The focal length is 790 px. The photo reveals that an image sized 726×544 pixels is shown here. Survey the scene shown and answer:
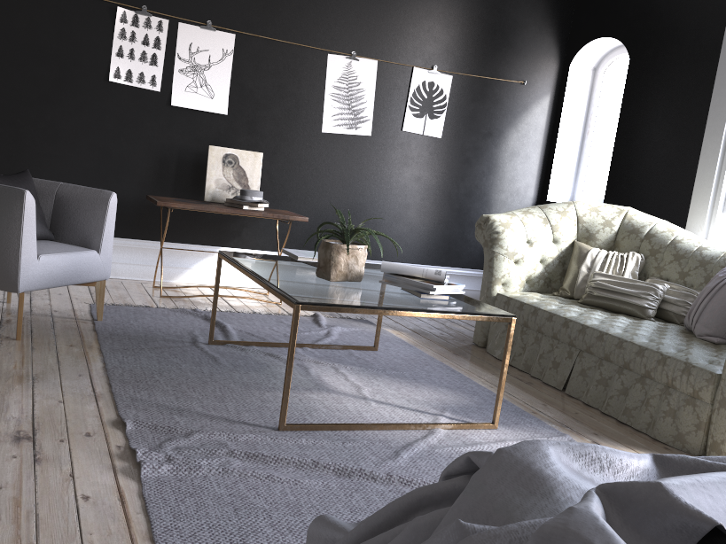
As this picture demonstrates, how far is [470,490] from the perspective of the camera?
3.91ft

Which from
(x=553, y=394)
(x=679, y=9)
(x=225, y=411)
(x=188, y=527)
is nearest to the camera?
(x=188, y=527)

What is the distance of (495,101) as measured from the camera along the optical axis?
293 inches

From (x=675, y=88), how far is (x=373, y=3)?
8.53 ft

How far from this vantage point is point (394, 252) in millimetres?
7308

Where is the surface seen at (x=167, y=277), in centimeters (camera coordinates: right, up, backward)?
(-161, -5, -650)

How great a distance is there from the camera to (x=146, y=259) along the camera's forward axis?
6.43m

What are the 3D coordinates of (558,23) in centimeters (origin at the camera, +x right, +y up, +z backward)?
(187, 238, -756)

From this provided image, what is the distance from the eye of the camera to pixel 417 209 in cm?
732

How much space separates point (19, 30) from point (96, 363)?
124 inches

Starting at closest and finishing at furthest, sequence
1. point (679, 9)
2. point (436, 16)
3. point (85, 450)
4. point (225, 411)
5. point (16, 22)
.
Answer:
point (85, 450), point (225, 411), point (16, 22), point (679, 9), point (436, 16)

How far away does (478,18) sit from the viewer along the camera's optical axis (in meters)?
7.23

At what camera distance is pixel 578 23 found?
7.52 meters

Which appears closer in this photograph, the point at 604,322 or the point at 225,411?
the point at 225,411

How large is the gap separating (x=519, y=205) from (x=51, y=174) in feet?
14.1

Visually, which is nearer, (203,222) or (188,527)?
(188,527)

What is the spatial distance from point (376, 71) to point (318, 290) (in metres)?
3.81

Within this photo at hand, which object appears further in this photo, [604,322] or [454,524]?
[604,322]

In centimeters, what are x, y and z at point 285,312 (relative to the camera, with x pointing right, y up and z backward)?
(-58, -31, -593)

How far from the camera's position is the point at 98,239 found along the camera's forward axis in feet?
15.4

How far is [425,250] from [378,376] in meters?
3.16

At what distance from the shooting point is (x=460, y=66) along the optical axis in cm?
724

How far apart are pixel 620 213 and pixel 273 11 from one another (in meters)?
3.22
